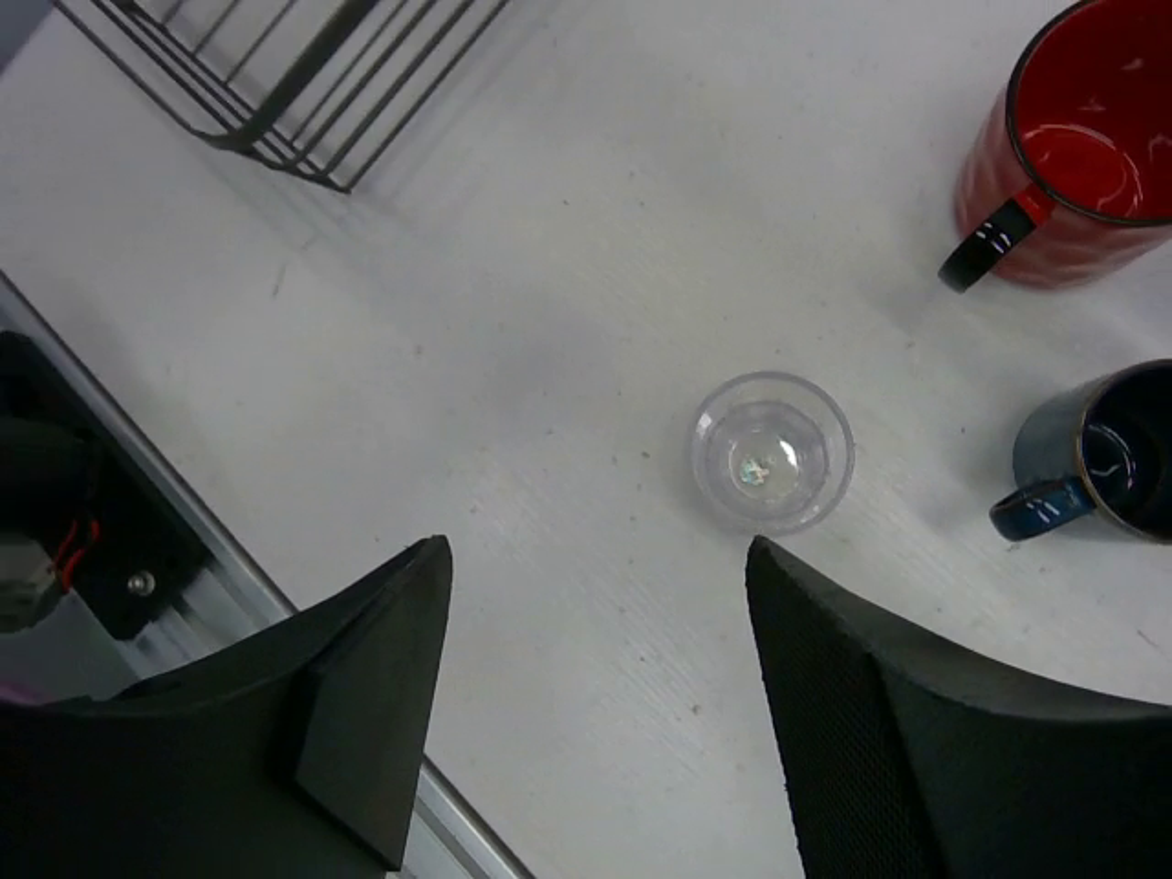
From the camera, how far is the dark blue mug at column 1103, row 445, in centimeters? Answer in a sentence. Seen from the camera, the dark blue mug at column 1103, row 445 lies at a depth of 30.2 cm.
